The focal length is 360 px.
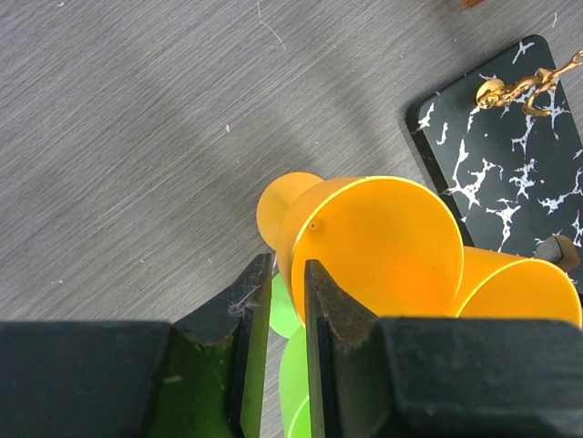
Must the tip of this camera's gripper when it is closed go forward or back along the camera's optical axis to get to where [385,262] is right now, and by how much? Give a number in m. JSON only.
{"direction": "forward", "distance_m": 0.052}

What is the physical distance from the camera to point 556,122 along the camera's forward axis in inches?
12.70

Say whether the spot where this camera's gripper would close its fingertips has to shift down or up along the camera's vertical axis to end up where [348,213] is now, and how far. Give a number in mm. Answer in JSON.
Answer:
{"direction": "up", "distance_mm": 22}

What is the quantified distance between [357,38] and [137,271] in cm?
26.8

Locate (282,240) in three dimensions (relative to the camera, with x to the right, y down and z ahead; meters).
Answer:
(-0.004, 0.009, 0.170)

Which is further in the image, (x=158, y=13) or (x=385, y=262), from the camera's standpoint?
(x=158, y=13)

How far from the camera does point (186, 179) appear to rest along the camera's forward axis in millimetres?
292

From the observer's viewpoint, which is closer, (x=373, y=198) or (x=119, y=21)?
(x=373, y=198)

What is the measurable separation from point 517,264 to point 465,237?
6.41 inches

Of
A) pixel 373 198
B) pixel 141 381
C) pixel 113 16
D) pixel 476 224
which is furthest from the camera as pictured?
pixel 476 224

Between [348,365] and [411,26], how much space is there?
0.330 metres

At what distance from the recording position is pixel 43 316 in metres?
0.290

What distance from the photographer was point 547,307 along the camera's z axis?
19.4 cm

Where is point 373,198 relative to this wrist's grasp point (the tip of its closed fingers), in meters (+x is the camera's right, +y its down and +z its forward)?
(0.047, -0.029, 0.044)

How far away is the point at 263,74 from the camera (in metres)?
0.289

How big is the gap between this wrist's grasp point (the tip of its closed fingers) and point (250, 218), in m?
0.163

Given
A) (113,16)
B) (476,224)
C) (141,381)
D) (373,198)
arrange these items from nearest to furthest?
(141,381), (373,198), (113,16), (476,224)

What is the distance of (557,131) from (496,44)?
0.322 feet

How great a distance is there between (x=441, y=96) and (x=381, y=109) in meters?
0.050

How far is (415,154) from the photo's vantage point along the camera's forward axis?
12.75 inches

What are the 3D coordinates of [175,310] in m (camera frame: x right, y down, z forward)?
(-0.101, 0.078, 0.310)

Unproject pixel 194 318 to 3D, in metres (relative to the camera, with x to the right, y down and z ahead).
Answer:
(-0.022, 0.022, 0.081)

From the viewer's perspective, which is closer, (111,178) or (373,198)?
(373,198)

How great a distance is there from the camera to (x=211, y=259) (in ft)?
1.009

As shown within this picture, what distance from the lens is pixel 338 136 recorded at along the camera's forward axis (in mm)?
309

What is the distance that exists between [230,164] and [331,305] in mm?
225

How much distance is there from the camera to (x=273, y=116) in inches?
11.65
